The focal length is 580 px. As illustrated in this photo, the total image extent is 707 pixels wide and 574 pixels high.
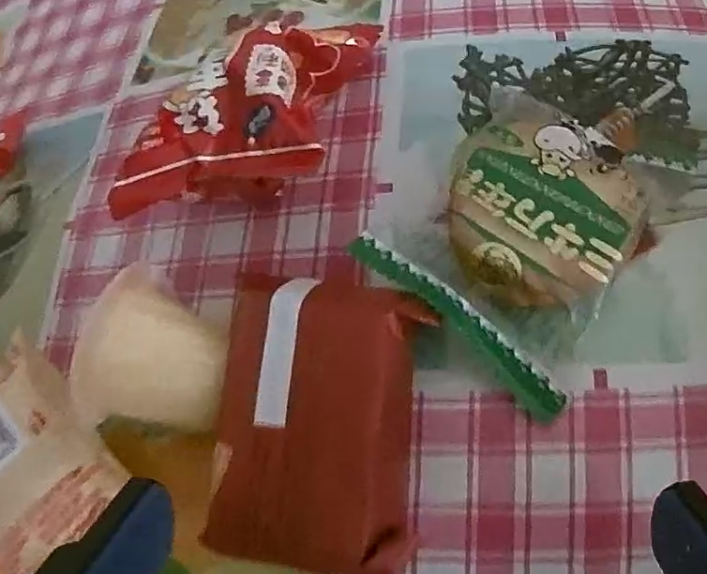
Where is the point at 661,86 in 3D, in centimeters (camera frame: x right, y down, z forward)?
(9.9, -6.7, 16.2)

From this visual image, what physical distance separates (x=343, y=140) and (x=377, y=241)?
5.1 centimetres

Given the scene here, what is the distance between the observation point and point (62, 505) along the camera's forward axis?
134 millimetres

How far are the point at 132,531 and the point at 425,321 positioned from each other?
8.1 cm

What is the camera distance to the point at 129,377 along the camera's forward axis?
0.138 m

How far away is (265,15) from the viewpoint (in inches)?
8.84

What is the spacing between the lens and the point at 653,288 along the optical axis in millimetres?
139

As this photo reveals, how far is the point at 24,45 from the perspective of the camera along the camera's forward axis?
0.944ft

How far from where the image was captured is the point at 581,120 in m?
0.165

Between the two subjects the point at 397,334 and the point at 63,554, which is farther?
the point at 397,334

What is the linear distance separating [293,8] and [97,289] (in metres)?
0.136

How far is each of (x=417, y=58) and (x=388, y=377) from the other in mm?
121

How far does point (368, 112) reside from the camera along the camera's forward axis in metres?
0.188

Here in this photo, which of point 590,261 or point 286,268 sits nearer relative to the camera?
point 590,261

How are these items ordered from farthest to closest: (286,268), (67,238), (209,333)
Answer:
1. (67,238)
2. (286,268)
3. (209,333)

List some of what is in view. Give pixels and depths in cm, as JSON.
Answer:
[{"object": "brown pack", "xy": [314, 431], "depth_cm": 12.4}]

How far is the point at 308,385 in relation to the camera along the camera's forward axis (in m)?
0.128

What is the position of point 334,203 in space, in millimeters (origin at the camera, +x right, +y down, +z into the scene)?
(-6, -26, 177)
